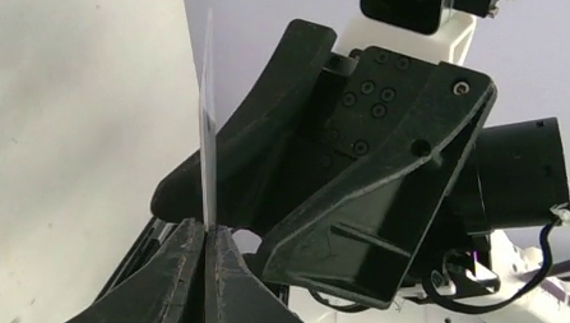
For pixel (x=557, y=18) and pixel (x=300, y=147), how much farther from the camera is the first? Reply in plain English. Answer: Depth-wise, pixel (x=557, y=18) exceeds pixel (x=300, y=147) by 419 mm.
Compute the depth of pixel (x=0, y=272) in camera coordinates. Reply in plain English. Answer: Along the camera's viewing axis, pixel (x=0, y=272) is 349 mm out.
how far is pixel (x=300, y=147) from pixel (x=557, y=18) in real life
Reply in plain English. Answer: Measured in 3D, the distance from pixel (x=557, y=18) to pixel (x=300, y=147) is 542 mm.
